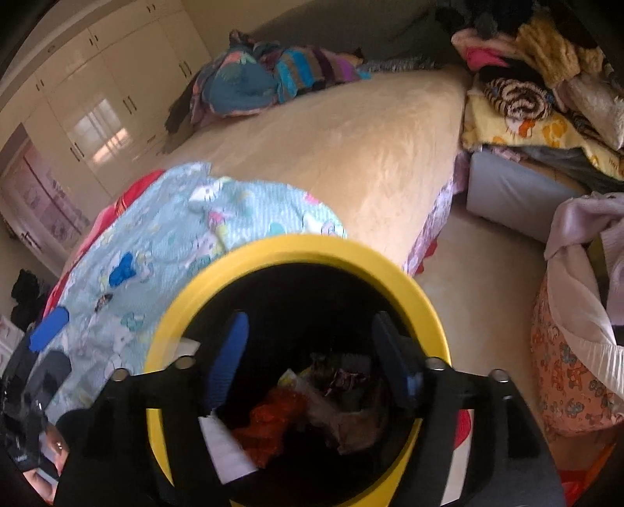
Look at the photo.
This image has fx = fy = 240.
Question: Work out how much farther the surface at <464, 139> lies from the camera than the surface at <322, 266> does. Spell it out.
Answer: thirty-four centimetres

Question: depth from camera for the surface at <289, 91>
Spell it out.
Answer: eighty-five centimetres

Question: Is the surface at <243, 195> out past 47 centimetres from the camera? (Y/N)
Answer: N

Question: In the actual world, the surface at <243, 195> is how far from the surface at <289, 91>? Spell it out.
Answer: eighty centimetres

